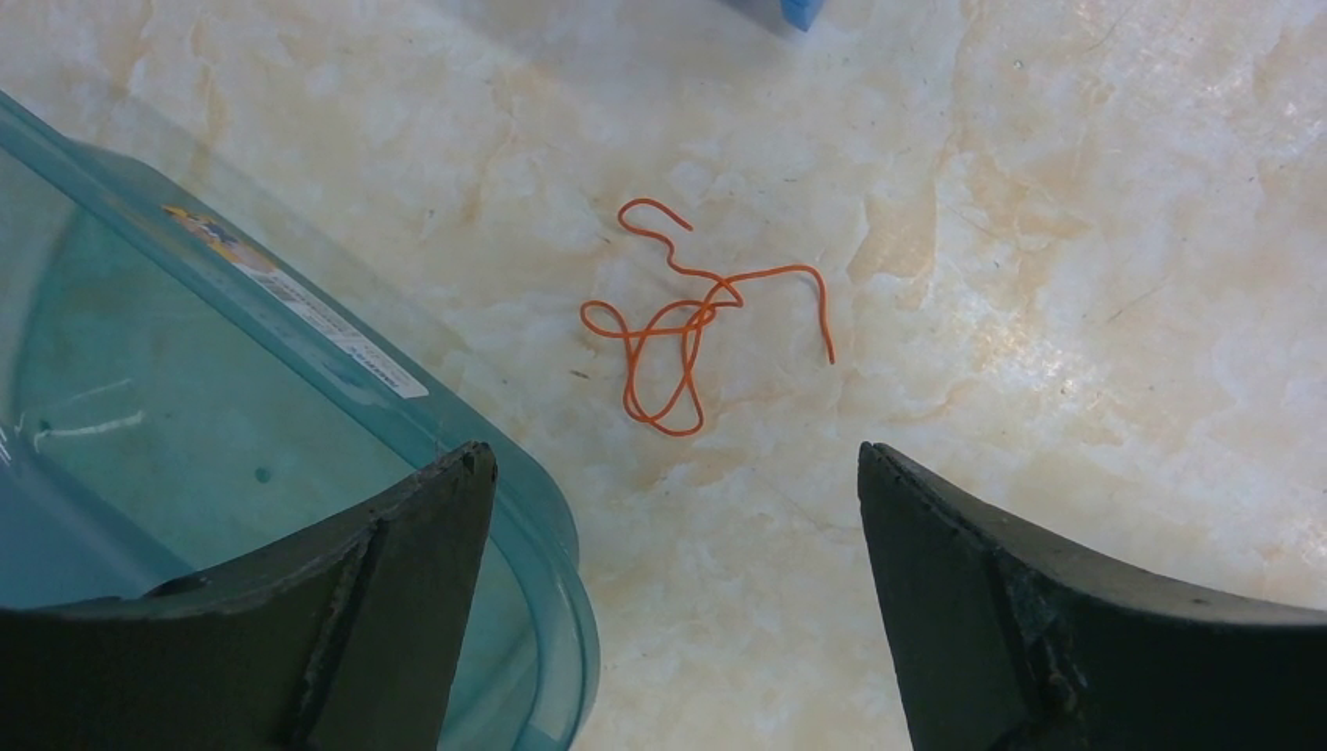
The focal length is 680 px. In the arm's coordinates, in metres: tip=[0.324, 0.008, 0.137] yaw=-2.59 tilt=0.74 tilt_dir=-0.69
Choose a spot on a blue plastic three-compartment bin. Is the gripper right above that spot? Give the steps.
Blue plastic three-compartment bin: at (213, 410)
Where the gripper would land: (764, 371)
Error right in the picture ~ -0.265 m
Error up in the picture ~ -0.030 m
Picture right, in the arm's axes = (cos(yaw), sin(yaw)) = (cos(-2.59), sin(-2.59)) = (-0.852, -0.524)
Picture up, in the arm's axes = (-sin(yaw), cos(yaw)) = (0.524, -0.852)
Move = error right * picture right + error up * picture up = -0.265 * (-0.852, -0.524) + (-0.030) * (0.524, -0.852) = (0.210, 0.164) m
Target = tip + move = (0.324, 0.008) + (0.210, 0.164) = (0.534, 0.172) m
Distance to move = sqrt(0.210**2 + 0.164**2) = 0.266 m
Lined up (within 0.02 m)? 0.266 >= 0.02, so no
